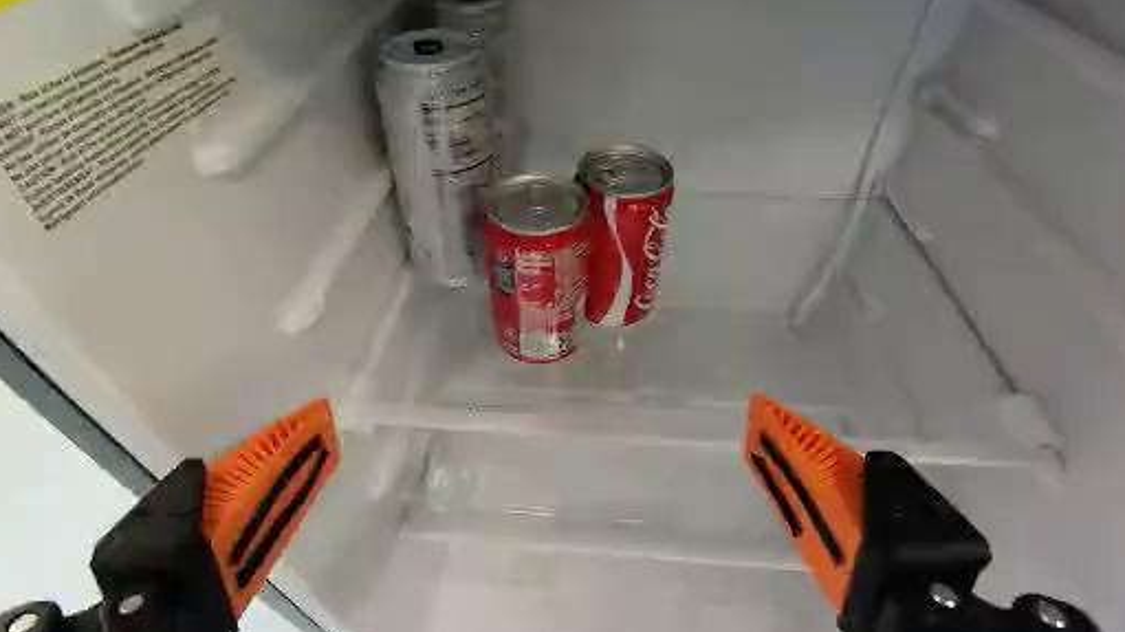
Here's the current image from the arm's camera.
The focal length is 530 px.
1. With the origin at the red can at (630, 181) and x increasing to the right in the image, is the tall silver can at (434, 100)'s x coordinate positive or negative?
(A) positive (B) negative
B
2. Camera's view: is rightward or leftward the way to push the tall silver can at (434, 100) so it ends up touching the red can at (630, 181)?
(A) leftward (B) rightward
B
